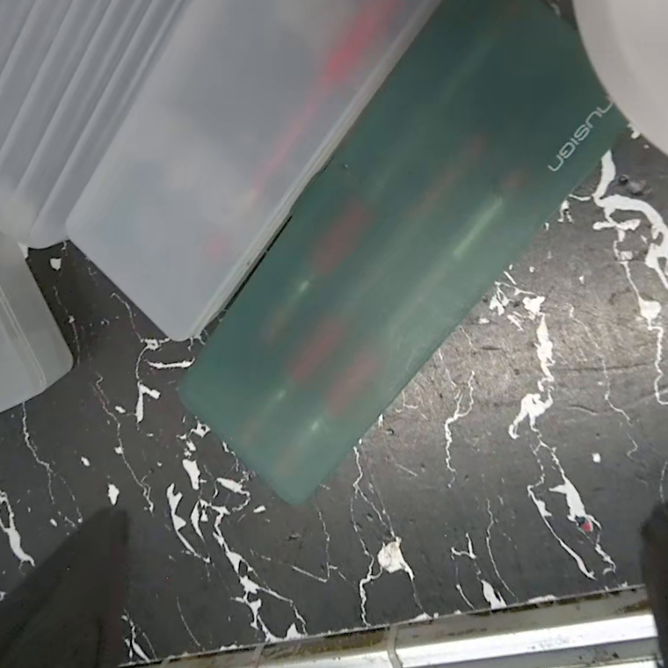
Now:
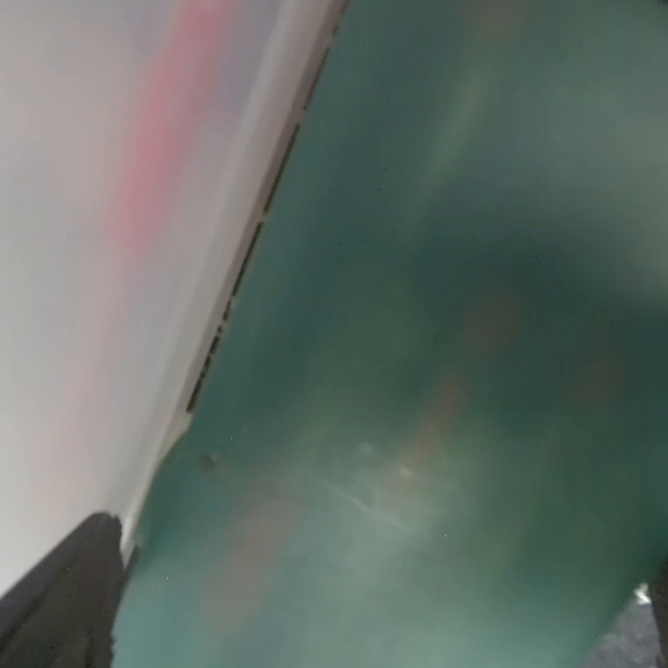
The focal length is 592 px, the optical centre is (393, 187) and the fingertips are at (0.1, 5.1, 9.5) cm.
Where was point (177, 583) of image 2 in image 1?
[311, 229]
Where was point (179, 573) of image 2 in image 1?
[313, 224]
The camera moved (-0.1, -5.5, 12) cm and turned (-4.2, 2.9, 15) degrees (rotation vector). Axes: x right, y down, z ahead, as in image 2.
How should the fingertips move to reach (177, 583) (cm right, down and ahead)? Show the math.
In image 1: (311, 229)
Lens distortion: small
With the camera's turn undone = (311, 229) rotated by (4.2, -2.9, -15) degrees = (289, 210)
Disparity in y = 210 − 583 = -373 px
Pixels from centre = 210 − 187 = 23 px
Depth = (focal length × move down − pixels from centre × move ahead) ÷ disparity = (592 × (-5.5) − 23 × 12) ÷ (-373) = (-3256 − 276) ÷ (-373) = -3532 ÷ (-373) = 9.5 cm
Right of the camera ≈ -3.5 cm
Down from the camera ≈ 5.9 cm
From the fingertips = (right, down, depth) − fingertips = (-3.5, 5.9, 9.5) − (0.1, 5.1, 9.5) = (-3.6, 0.8, 0.0) cm
Between the fingers? maybe
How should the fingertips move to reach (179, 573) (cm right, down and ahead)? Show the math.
In image 1: (313, 224)
Lens distortion: small
With the camera's turn undone = (313, 224) rotated by (4.2, -2.9, -15) degrees = (290, 205)
Disparity in y = 205 − 573 = -368 px
Pixels from centre = 205 − 187 = 18 px
Depth = (focal length × move down − pixels from centre × move ahead) ÷ disparity = (592 × (-5.5) − 18 × 12) ÷ (-368) = (-3256 − 216) ÷ (-368) = -3472 ÷ (-368) = 9.4 cm
Right of the camera ≈ -3.4 cm
Down from the camera ≈ 5.8 cm
From the fingertips = (right, down, depth) − fingertips = (-3.4, 5.8, 9.4) − (0.1, 5.1, 9.5) = (-3.5, 0.7, -0.1) cm
Between the fingers? maybe
